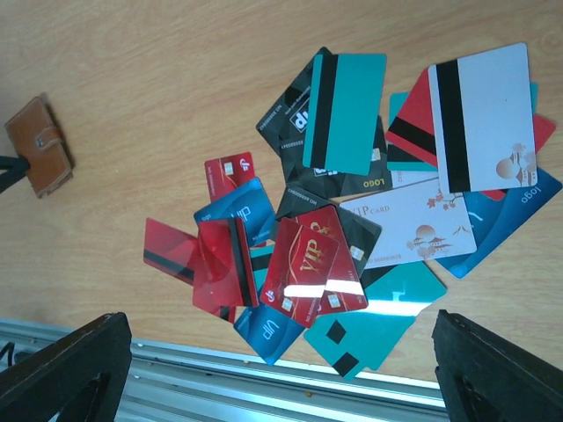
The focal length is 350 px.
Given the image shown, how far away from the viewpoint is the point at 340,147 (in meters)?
0.262

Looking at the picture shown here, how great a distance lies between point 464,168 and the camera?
225 mm

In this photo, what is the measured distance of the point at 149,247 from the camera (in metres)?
0.382

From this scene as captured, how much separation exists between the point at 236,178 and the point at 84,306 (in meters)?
0.310

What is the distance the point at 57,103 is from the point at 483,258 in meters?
0.481

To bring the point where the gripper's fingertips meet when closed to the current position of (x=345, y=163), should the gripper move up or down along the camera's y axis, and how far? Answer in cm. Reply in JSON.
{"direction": "up", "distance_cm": 6.8}

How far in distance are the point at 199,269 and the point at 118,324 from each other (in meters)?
0.265

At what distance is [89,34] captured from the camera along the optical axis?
37.8 centimetres

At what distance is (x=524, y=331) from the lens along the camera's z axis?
0.736 feet

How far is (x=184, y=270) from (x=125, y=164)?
0.134m

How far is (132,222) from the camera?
0.389 meters

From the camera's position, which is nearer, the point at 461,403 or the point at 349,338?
the point at 461,403

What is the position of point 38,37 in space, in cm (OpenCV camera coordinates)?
(-29.6, -21.0, 42.0)

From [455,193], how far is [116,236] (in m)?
0.358

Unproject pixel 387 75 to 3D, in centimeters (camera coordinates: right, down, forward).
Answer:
(7.6, -9.3, 24.1)

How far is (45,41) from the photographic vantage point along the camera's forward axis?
415 mm

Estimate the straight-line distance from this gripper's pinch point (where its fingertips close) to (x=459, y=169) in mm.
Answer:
186

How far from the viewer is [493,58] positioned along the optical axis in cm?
21.0

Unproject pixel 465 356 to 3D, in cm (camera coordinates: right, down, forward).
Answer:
(4.2, 3.3, 7.7)

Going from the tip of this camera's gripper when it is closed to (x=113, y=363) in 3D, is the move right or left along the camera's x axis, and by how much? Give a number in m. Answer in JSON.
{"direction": "left", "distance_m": 0.042}

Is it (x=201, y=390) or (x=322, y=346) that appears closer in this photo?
(x=322, y=346)

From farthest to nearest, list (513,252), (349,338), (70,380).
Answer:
(349,338) > (513,252) > (70,380)

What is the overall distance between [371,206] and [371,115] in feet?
0.216

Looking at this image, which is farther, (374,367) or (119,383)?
(374,367)

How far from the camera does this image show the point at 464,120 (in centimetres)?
22.1

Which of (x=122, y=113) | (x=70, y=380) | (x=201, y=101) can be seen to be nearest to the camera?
(x=70, y=380)

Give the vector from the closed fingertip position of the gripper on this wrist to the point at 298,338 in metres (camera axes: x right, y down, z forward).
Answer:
(0.017, 0.082, 0.212)
